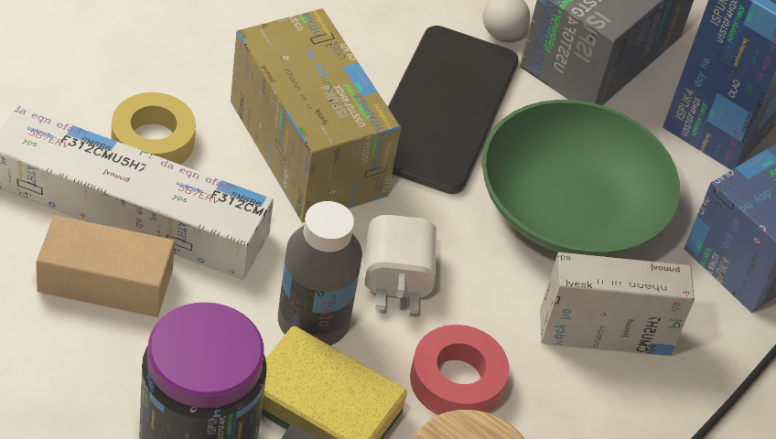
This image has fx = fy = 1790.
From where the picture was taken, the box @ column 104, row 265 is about 1.14 m away.
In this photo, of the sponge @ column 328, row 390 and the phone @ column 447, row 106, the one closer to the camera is the sponge.
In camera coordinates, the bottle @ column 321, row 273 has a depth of 1.11 m.
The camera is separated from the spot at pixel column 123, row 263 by 1.14 m.
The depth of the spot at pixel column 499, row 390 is 1.14 m.
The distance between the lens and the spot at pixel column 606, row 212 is 1.26 m.
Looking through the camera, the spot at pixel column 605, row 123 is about 1.29 m away.
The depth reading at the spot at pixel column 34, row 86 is 1.28 m.
